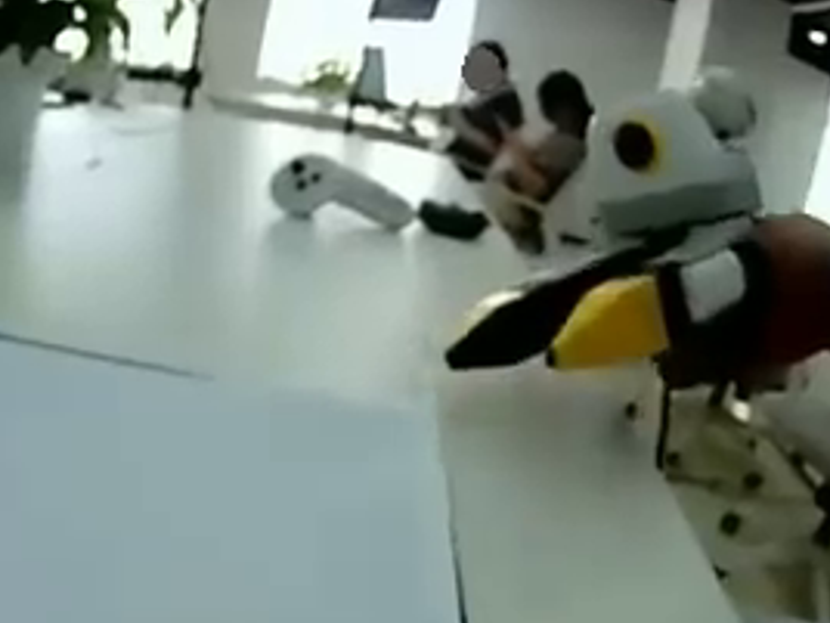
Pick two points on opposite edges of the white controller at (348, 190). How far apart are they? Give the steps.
Real span ≈ 11.8 cm
Opposite edges: (271, 182), (400, 196)
Apparent span = sqrt((400 - 271)^2 + (196 - 182)^2) = 130 px
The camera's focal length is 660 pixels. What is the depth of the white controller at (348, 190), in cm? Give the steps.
Distance = focal length * real span / apparent span = 660 * 11.8 / 130 = 59.9 cm
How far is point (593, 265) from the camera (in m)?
0.273
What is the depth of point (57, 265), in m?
0.343
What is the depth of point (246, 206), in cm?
57.1
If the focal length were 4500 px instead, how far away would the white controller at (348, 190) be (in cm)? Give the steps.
Distance = focal length * real span / apparent span = 4500 * 11.8 / 130 = 408.5 cm
